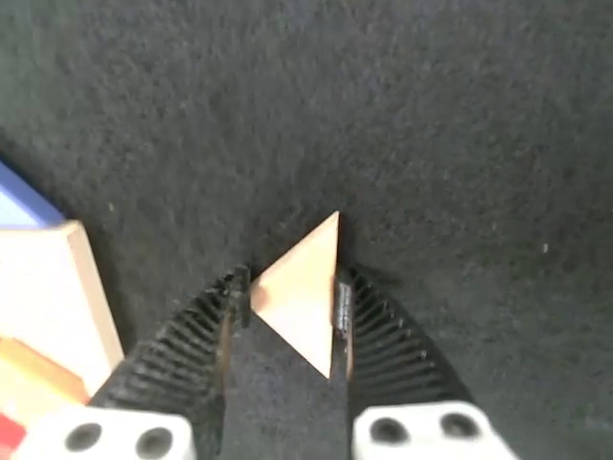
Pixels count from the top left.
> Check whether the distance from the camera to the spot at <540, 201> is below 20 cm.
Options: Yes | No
Yes
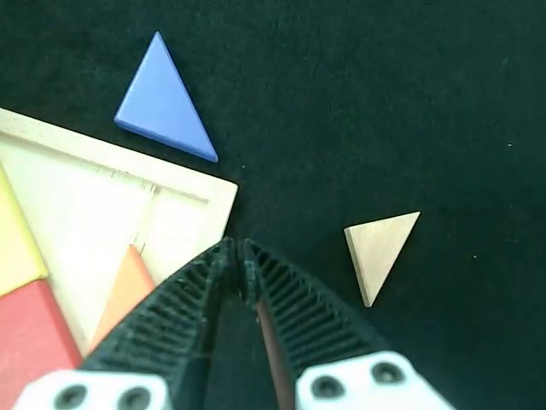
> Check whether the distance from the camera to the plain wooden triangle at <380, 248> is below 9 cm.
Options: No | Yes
No
